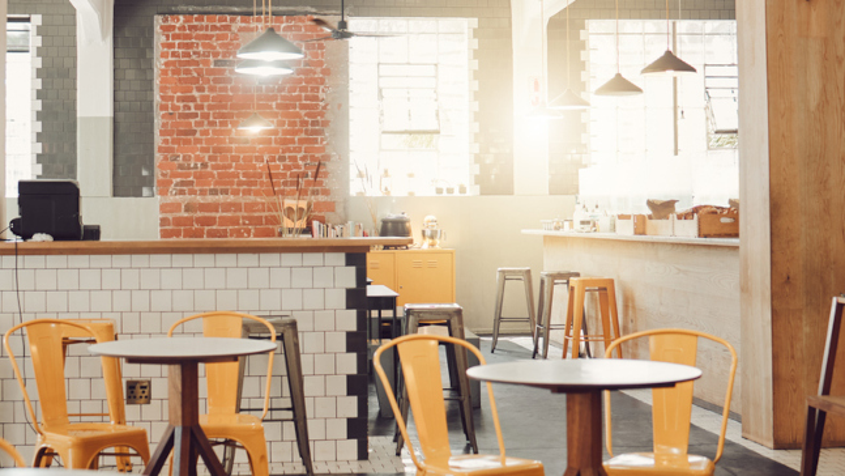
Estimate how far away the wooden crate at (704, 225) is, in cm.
548.4
